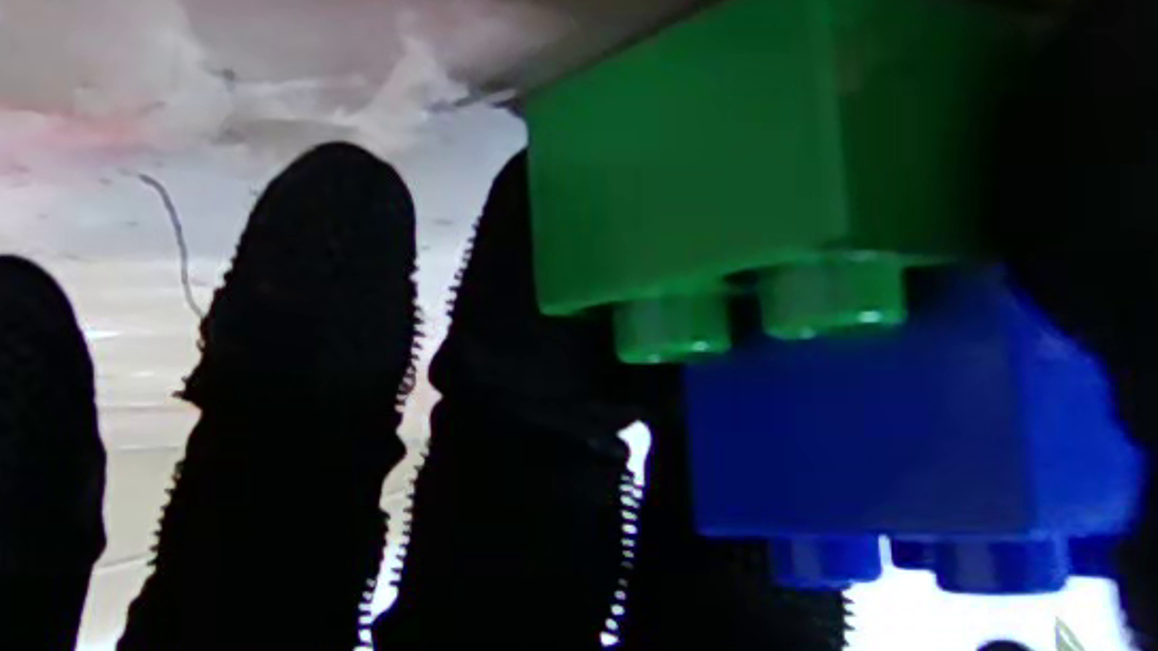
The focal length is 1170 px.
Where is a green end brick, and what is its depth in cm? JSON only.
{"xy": [762, 150], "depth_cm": 7.8}
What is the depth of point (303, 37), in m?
0.087
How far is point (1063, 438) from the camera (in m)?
0.078
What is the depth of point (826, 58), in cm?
7.4
